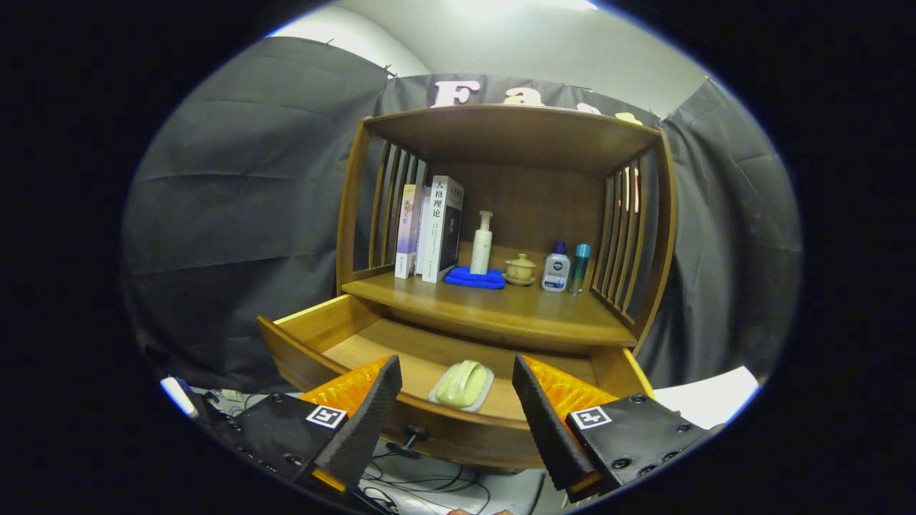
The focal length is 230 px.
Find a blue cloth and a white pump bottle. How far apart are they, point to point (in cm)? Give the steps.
Blue cloth: at (491, 281), depth ≈ 51.3 cm
White pump bottle: at (481, 234), depth ≈ 56.0 cm
Offset across the image ≈ 12.6 cm
Depth offset = 56.0 − 51.3 = 4.7 cm
Distance = √(offset across the image² + depth offset²) = √(12.6² + 4.7²) = 13.4 cm
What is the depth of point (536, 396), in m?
0.09
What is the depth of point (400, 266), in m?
0.51
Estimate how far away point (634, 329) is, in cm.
28.8
